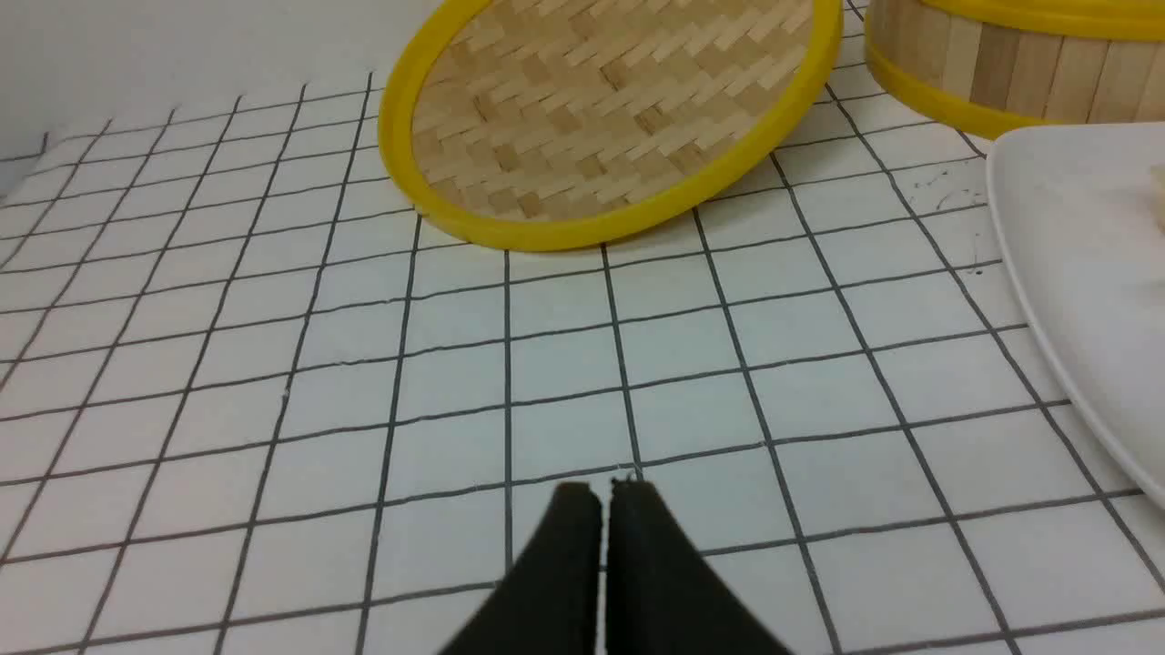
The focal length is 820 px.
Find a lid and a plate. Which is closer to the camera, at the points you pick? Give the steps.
Lid: pixel (610, 117), depth ~ 43.1 cm
Plate: pixel (1075, 301), depth ~ 32.3 cm
Compare the depths: 32.3 < 43.1
Closer to the camera: plate
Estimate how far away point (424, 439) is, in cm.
31.0
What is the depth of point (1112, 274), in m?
0.33
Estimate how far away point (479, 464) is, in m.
0.30
